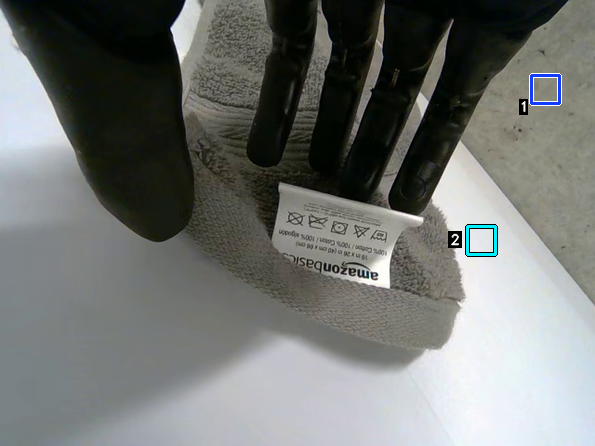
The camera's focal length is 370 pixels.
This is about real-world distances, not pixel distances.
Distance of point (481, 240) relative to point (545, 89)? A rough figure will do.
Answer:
316 millimetres
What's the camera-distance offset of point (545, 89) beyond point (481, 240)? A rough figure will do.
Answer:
145 millimetres
